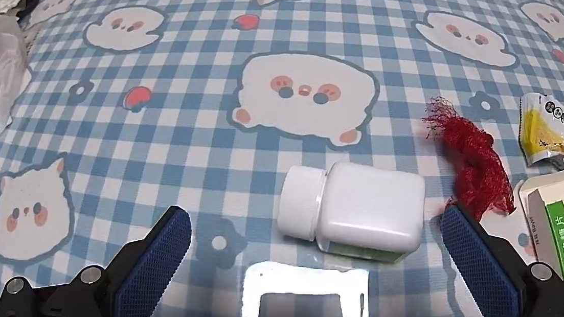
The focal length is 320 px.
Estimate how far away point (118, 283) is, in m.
0.062
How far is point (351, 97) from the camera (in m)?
0.222
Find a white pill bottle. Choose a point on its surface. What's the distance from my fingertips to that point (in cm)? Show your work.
Where the fingertips would meet: at (314, 205), depth ~ 13.1 cm
White pill bottle: at (359, 211), depth ~ 13.5 cm
Forward = object depth - fingertip depth = 13.5 - 13.1 = 0.4 cm
Right of the fingertips ~ 2.0 cm
Down from the fingertips ~ 0.4 cm
Straight-line distance = sqrt(forward**2 + right**2 + down**2) = sqrt(0.4**2 + 2.0**2 + 0.4**2) = 2.1 cm
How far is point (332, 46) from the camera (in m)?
0.251
